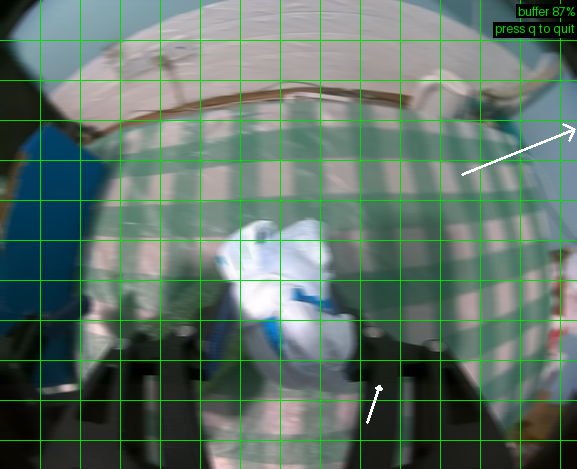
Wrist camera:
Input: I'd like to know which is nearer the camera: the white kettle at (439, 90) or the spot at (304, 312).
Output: the spot at (304, 312)
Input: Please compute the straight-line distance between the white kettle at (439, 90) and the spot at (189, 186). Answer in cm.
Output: roughly 66.1cm
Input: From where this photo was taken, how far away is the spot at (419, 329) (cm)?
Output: Somewhere near 15.0cm.
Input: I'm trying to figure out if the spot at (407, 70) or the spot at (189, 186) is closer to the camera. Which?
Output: The closer one is the spot at (189, 186).
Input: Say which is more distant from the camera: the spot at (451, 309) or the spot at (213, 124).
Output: the spot at (213, 124)
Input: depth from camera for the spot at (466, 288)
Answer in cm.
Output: About 15.2cm from the camera.
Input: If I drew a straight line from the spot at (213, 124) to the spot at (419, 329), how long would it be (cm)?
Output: Around 27.9cm.
